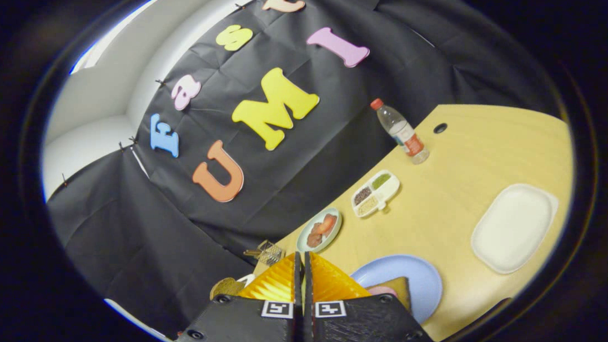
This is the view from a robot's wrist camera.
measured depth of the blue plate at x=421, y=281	6.5 inches
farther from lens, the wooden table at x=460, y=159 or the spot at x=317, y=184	The spot at x=317, y=184
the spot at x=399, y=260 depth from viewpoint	9.4 inches
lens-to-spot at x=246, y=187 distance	35.3 inches
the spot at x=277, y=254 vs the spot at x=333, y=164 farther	The spot at x=333, y=164
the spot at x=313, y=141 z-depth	31.8 inches
